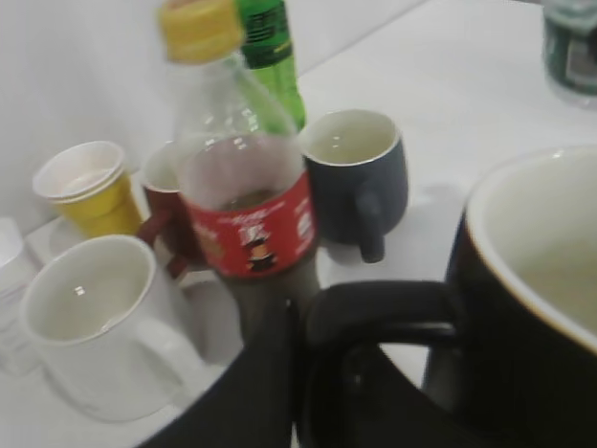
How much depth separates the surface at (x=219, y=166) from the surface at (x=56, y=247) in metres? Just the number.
0.247

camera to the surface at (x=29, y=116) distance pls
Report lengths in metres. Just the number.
0.432

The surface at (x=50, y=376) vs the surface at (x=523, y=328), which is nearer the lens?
surface at (x=523, y=328)

